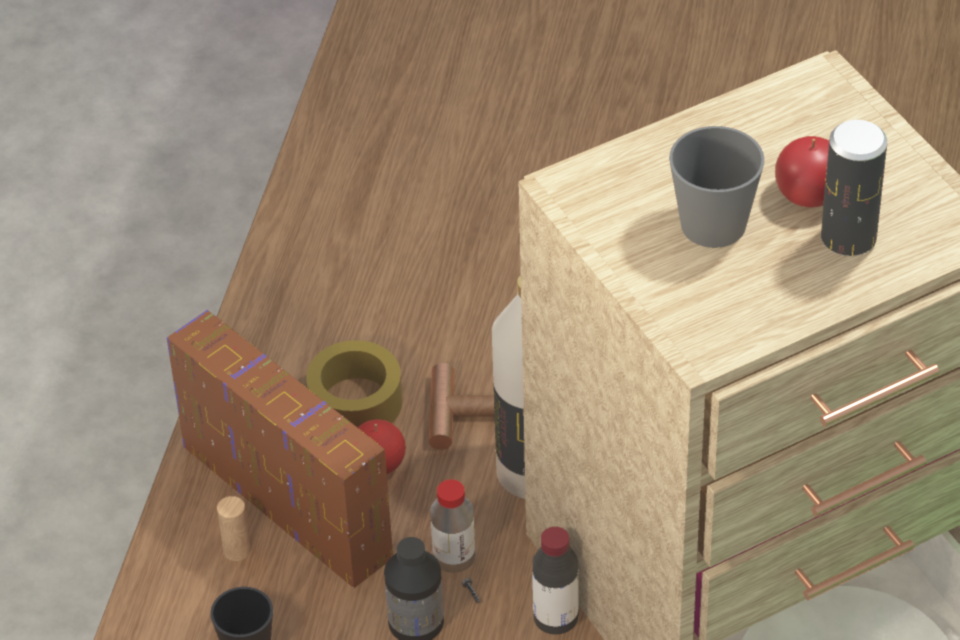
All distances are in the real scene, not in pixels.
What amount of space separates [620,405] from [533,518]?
404 millimetres

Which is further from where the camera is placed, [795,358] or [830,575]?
[830,575]

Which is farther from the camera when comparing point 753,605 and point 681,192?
point 753,605

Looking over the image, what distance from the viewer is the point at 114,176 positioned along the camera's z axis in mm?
4537

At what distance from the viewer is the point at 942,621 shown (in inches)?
119.35

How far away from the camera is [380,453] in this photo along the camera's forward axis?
2993 mm

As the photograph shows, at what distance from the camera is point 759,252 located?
267.5 centimetres

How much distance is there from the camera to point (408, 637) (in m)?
3.045

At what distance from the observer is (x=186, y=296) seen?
4.352 meters

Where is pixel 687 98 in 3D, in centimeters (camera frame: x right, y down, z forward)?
(26.7, -28.5, 363.0)

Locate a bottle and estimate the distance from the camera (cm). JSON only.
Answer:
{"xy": [555, 583], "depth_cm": 299.0}

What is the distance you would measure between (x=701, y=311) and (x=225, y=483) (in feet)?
2.599

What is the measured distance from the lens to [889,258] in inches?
104.95

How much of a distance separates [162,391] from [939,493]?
1.635m

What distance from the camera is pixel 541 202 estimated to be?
272.8cm

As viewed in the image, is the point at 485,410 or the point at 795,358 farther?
the point at 485,410

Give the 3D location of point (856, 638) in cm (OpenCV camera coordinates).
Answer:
(40.2, 34.0, 301.4)

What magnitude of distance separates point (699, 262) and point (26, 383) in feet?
5.937
